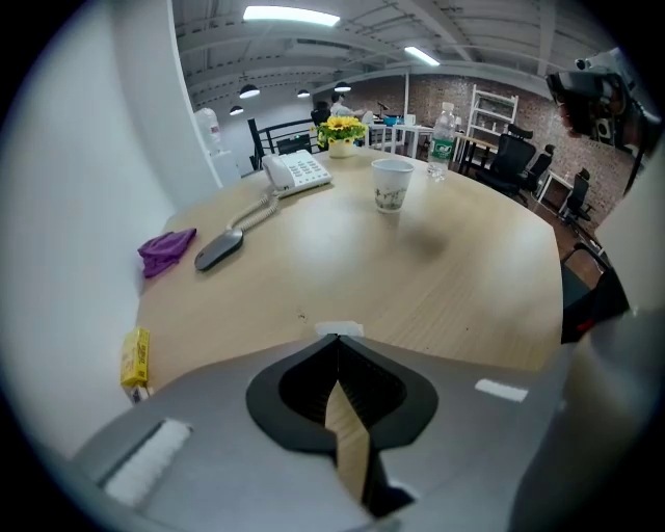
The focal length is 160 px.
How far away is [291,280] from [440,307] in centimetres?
19.2

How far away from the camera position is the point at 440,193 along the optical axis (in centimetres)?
34.4

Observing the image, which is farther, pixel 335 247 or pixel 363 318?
pixel 335 247

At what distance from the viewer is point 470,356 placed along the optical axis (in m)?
0.120

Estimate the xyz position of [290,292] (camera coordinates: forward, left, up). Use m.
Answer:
(0.196, 0.057, -0.038)

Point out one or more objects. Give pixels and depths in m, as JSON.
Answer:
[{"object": "white paper cup", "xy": [392, 186], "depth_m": 0.252}]

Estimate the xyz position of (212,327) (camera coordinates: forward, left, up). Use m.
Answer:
(0.168, 0.161, -0.085)

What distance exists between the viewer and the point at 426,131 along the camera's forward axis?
2.275 meters

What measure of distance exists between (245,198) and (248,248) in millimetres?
255

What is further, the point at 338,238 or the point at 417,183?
the point at 417,183

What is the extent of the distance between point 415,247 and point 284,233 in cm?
22.6

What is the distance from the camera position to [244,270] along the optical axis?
0.228 m

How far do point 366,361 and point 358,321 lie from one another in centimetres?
8.4

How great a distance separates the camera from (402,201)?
279 mm

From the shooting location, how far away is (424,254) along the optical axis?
0.219 metres

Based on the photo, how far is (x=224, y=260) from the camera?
0.817 feet

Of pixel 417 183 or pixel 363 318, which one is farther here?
pixel 417 183

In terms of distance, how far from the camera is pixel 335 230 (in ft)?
0.891
